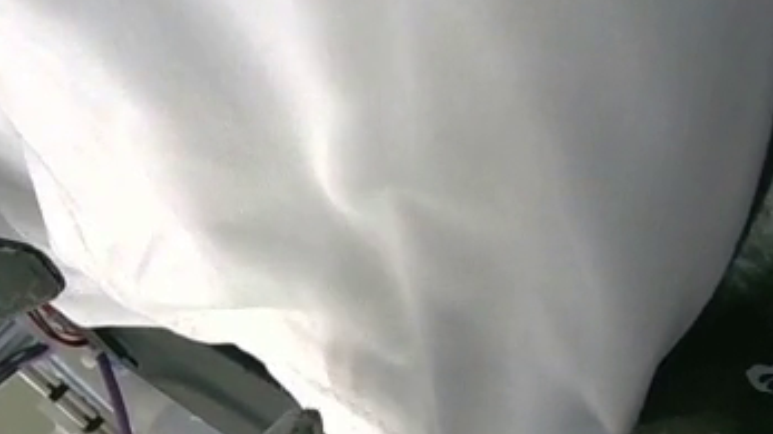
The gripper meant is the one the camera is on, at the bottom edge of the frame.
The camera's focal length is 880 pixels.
The arm's lateral step to align the jaws with the cloth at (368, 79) is 6 mm left.
